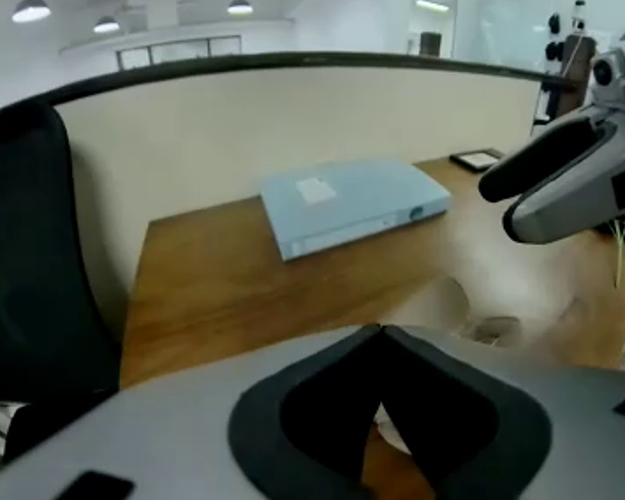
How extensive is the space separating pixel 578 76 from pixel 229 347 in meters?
1.805

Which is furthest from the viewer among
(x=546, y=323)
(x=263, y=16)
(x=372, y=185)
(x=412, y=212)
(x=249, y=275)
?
(x=263, y=16)

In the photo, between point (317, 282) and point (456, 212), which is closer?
point (317, 282)

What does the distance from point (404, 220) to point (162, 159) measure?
47.1 centimetres

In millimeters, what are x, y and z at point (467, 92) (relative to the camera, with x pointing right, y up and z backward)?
(427, 440, -575)

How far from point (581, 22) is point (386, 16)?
2.337m

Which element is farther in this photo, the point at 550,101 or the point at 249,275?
the point at 550,101

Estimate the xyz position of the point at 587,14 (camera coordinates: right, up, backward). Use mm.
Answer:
(2826, 2422, -1120)

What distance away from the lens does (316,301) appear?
351 millimetres

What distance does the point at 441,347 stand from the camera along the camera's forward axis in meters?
0.086

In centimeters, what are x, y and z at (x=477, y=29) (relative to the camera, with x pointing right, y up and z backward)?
(227.6, 317.0, -248.1)

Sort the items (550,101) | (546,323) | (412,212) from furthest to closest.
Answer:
(550,101), (412,212), (546,323)

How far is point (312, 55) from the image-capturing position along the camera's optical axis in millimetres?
463

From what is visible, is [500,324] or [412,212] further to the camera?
[412,212]

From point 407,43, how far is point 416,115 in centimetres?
296.3

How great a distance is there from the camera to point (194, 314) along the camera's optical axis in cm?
35.2

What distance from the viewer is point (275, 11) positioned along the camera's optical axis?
4311mm

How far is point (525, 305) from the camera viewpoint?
0.285 meters

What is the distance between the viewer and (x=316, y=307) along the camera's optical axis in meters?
0.344

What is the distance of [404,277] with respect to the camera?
0.362 m

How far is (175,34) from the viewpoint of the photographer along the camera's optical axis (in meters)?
4.358

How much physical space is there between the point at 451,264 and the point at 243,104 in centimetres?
47.0

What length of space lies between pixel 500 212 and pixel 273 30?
6.363 m
